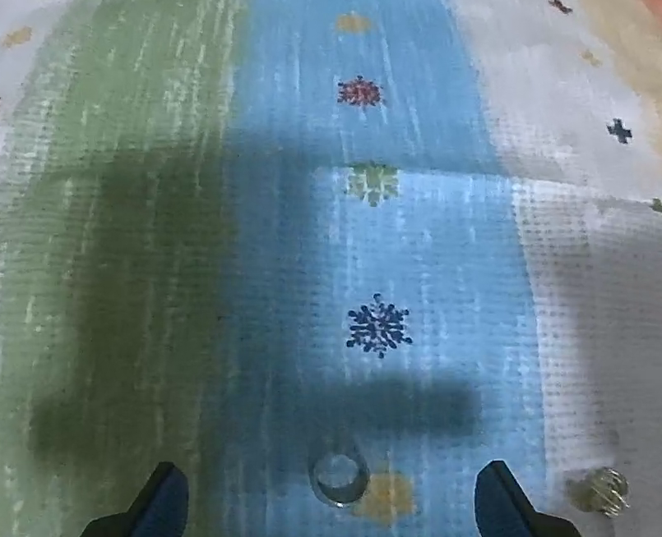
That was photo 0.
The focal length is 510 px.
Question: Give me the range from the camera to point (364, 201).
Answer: 19.3 cm

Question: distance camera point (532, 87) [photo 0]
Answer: 23.7 cm

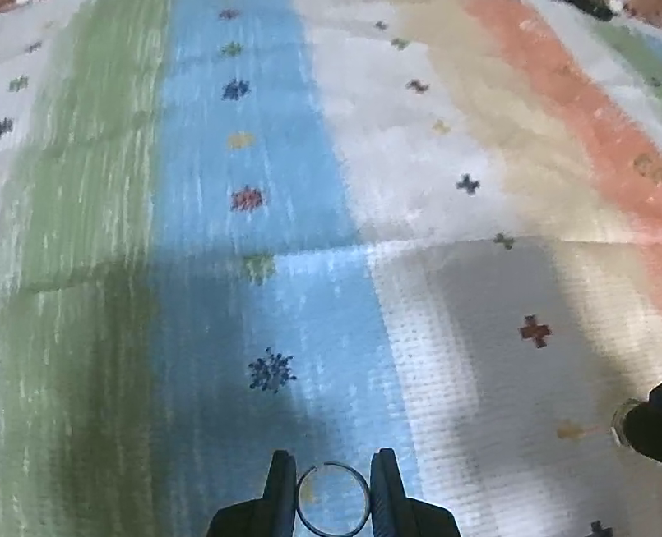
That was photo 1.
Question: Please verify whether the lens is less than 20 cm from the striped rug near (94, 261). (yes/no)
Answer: no

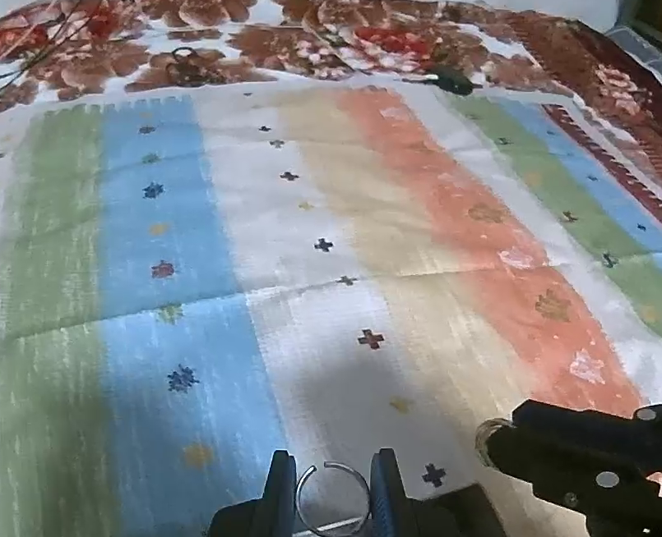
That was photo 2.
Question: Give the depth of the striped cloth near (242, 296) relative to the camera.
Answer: 39.0 cm

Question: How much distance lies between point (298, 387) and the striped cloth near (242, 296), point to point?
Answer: 9.2 cm

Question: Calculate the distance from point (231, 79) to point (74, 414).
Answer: 55.4 cm

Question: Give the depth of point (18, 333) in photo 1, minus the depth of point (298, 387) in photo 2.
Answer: -11.1 cm

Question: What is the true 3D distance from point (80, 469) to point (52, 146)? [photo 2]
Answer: 41.2 cm

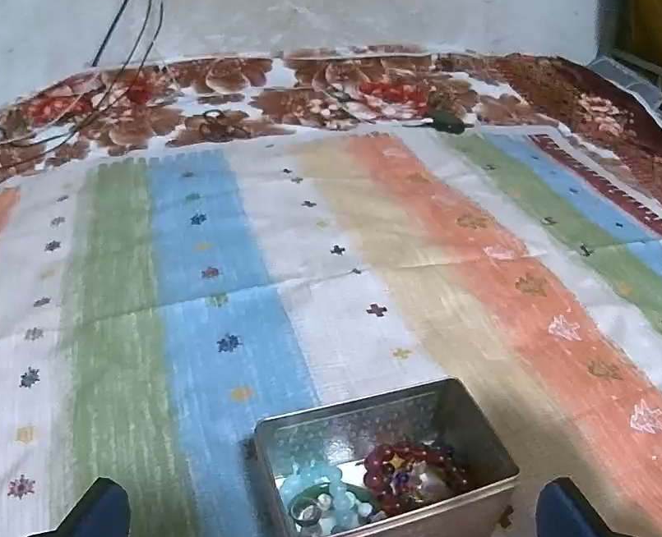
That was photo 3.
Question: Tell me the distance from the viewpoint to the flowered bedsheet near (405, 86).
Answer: 102.2 cm

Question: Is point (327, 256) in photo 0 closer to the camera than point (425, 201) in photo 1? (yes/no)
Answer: yes

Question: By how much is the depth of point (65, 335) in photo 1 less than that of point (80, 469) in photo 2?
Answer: 3.6 cm

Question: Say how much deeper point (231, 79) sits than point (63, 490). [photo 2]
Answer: 44.8 cm

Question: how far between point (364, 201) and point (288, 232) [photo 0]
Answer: 3.2 cm

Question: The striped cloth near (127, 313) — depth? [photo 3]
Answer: 46.3 cm

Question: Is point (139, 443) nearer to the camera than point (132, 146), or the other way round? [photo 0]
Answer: point (139, 443)

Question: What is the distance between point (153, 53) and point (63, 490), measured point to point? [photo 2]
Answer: 68.3 cm

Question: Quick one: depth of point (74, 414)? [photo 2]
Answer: 29.4 cm

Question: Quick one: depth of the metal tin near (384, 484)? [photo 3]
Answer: 31.7 cm

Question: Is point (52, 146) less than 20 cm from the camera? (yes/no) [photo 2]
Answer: no

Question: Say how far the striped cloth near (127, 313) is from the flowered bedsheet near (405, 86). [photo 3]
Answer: 78.9 cm

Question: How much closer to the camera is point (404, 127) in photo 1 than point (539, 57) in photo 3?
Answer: 82.4 cm

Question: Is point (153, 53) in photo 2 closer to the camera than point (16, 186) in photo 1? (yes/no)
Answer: no

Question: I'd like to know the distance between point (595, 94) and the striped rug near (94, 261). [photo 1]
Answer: 46.3 cm

